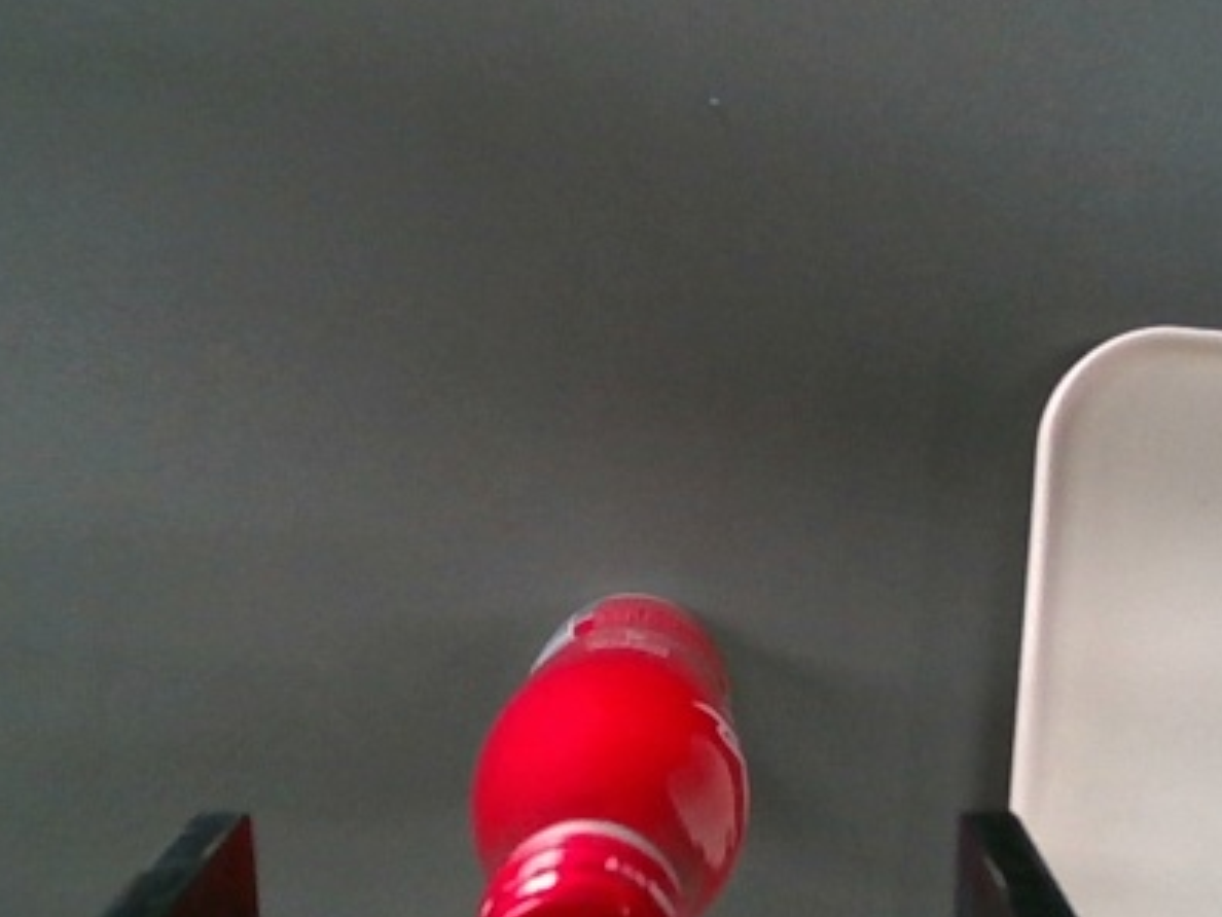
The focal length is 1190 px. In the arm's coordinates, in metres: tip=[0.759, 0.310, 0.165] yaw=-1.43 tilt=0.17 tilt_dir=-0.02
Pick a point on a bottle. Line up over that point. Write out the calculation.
Bottle: at (609, 801)
Where the gripper would land: (593, 833)
Offset right in the picture ≈ 0.002 m
Offset up in the picture ≈ 0.000 m
Picture right, in the arm's axes = (cos(yaw), sin(yaw)) = (cos(-1.43), sin(-1.43)) = (0.140, -0.990)
Picture up, in the arm's axes = (-sin(yaw), cos(yaw)) = (0.990, 0.140)
Move = offset right · picture right + offset up · picture up = 0.002 · (0.140, -0.990) + 0.000 · (0.990, 0.140) = (0.000, -0.002) m
Target = tip + move = (0.759, 0.310) + (0.000, -0.002) = (0.759, 0.308) m
Distance to move = √(0.000² + (-0.002)²) = 0.002 m
Lined up to begin with (within 0.02 m)? 0.002 < 0.02, so yes
